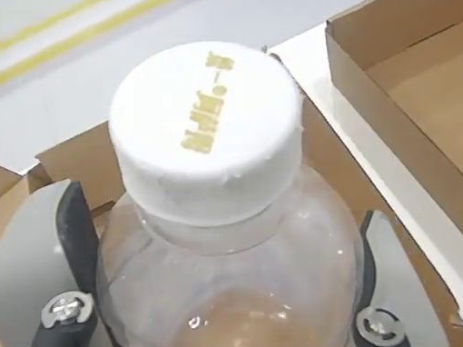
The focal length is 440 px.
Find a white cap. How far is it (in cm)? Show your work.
Pixel: (204, 123)
Edges: (110, 134), (300, 134)
Size in the image = 300 - 110 = 190 px
Real size ≈ 3.4 cm
Distance = focal length * real size / size in the image = 440 * 3.4 / 190 = 7.9 cm
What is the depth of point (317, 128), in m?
0.31
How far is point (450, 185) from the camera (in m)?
0.27
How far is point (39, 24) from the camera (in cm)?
212.4
